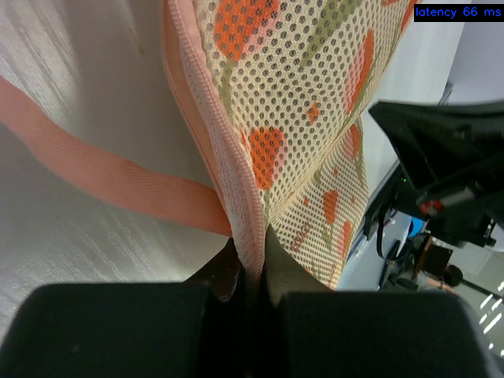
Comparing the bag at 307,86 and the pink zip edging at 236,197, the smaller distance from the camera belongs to the pink zip edging.
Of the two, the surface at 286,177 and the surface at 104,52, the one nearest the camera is the surface at 104,52.
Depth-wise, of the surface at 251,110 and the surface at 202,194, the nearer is the surface at 251,110.
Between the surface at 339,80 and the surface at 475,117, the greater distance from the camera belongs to the surface at 475,117.
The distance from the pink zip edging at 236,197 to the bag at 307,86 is 65 millimeters.
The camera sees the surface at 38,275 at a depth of 103 millimeters.
